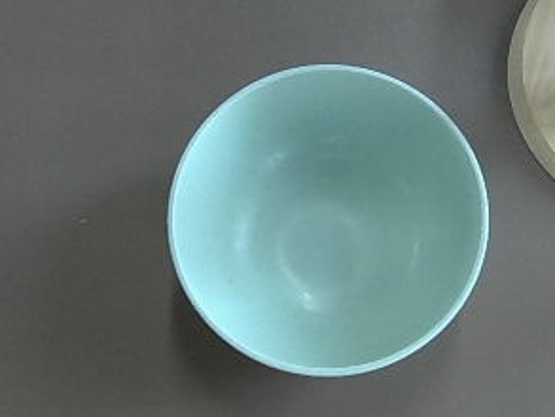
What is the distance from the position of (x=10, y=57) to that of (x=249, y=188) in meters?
0.15

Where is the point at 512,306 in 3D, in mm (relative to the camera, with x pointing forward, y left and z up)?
(405, -111, -46)

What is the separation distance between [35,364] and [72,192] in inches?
3.32

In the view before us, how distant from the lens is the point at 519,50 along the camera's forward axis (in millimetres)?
427

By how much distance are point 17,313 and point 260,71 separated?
16.6 cm

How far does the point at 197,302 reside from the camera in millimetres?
360

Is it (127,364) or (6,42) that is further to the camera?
(6,42)

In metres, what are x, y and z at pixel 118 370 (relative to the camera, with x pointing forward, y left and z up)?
(0.413, 0.074, -0.076)

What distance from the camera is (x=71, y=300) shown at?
0.42 m

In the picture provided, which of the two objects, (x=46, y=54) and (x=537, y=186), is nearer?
(x=537, y=186)

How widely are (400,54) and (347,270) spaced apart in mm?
116

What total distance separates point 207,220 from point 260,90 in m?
0.06

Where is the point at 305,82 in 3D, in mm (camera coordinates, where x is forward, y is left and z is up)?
(384, -13, 55)

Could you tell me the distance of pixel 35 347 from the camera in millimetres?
419

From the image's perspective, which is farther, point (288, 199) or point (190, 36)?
point (190, 36)

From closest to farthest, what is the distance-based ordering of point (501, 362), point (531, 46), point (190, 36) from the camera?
point (501, 362) → point (531, 46) → point (190, 36)

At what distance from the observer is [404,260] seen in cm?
39.5

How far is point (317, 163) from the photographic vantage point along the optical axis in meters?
0.41

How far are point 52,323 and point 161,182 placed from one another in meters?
0.08

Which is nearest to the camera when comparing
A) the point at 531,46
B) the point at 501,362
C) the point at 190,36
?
the point at 501,362

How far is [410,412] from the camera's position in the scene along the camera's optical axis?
0.40 metres

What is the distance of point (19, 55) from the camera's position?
0.46 metres

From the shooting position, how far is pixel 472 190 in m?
0.36
